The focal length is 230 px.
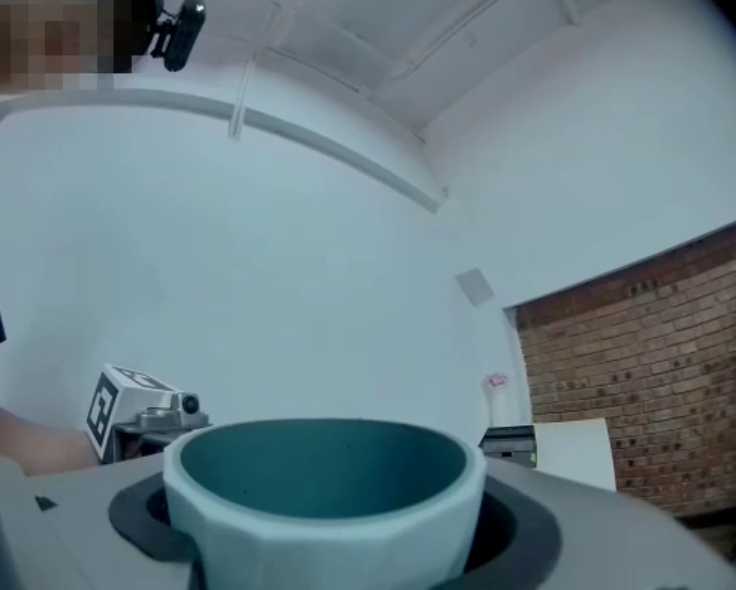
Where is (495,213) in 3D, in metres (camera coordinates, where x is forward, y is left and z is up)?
(1.286, -0.763, 0.492)

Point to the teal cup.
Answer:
[322, 551]

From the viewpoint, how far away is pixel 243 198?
59.5cm

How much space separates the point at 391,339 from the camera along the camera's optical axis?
2.539ft

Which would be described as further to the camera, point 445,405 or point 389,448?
point 445,405

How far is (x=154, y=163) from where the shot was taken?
1.446 ft

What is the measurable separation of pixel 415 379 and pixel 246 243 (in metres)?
0.709

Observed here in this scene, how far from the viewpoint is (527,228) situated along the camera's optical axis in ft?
3.787

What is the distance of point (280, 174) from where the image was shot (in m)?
0.725

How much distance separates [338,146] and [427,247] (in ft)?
2.072

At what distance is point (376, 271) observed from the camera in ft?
2.769

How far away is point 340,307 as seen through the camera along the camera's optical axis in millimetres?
680

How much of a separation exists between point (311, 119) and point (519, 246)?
1210mm

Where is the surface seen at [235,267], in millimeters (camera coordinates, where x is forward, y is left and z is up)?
(512, 330, 79)

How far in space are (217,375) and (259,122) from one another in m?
0.935

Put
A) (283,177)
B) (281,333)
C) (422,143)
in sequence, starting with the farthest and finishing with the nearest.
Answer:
(422,143), (283,177), (281,333)

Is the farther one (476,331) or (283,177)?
(476,331)

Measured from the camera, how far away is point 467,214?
1.300 m
